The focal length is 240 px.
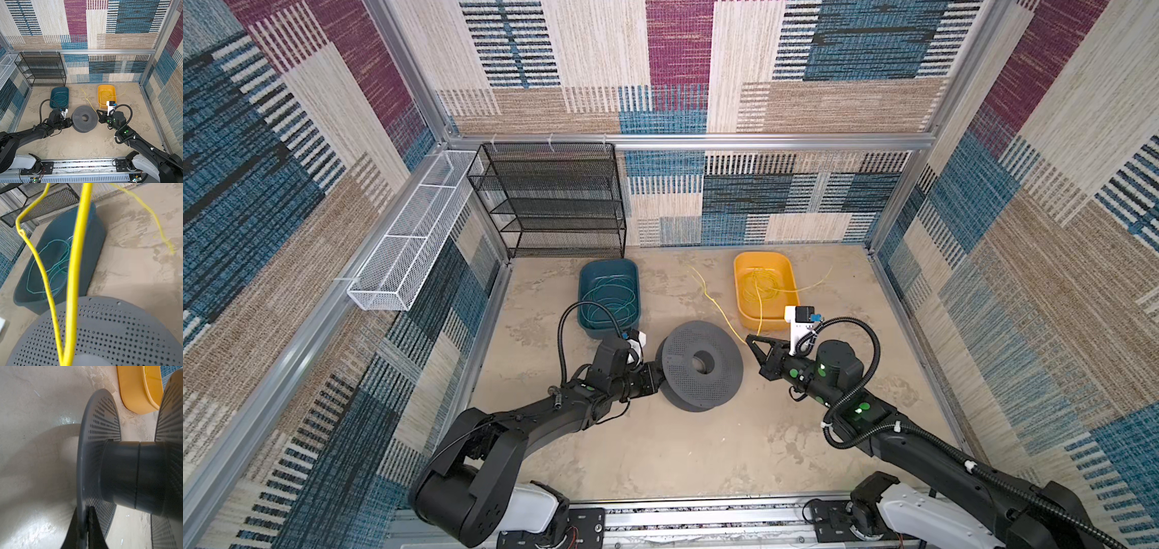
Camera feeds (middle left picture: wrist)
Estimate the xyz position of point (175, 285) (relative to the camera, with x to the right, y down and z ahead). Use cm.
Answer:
(11.7, 1.6, 35.5)

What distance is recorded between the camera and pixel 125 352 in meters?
0.226

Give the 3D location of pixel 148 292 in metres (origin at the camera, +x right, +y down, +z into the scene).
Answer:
(0.084, 0.026, 0.377)

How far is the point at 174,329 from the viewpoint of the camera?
1.043ft

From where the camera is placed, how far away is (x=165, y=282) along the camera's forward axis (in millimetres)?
369

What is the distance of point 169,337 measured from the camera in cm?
22.2

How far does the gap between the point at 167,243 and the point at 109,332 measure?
0.228 m

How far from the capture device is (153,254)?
0.417m

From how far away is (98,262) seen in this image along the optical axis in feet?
1.640

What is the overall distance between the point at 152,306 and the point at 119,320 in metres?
0.131

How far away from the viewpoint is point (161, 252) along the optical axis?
41.0 cm

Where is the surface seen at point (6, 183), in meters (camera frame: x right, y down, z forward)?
(-0.275, -0.274, 0.757)

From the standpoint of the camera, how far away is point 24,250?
800mm

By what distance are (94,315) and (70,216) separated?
373mm

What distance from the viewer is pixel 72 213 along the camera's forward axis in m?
0.570
